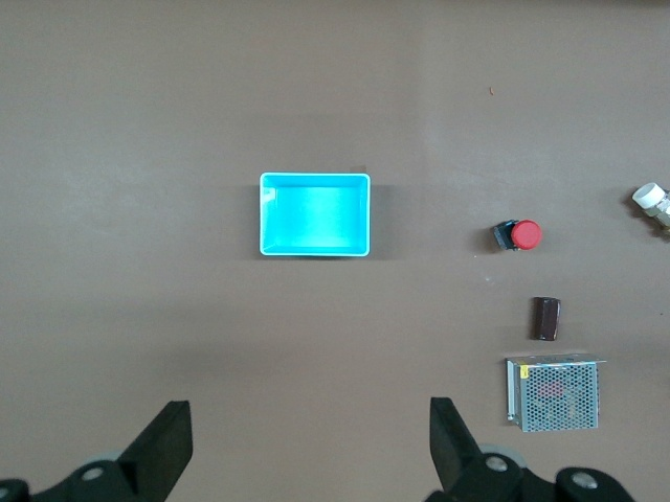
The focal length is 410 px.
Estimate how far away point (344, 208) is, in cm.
59.8
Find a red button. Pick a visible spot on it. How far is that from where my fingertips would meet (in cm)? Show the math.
Where the fingertips would meet: at (312, 408), depth ≈ 16.4 cm
Red button: at (527, 232), depth ≈ 52.3 cm
Ahead = object depth - fingertip depth = 52.3 - 16.4 = 35.9 cm
Right of the fingertips ≈ 25.5 cm
Down from the fingertips ≈ -9.2 cm
Straight-line distance = sqrt(ahead^2 + right^2 + down^2) = sqrt(35.9^2 + 25.5^2 + (-9.2)^2) = 45.0 cm
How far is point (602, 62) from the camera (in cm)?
58.4
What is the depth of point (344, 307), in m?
0.606
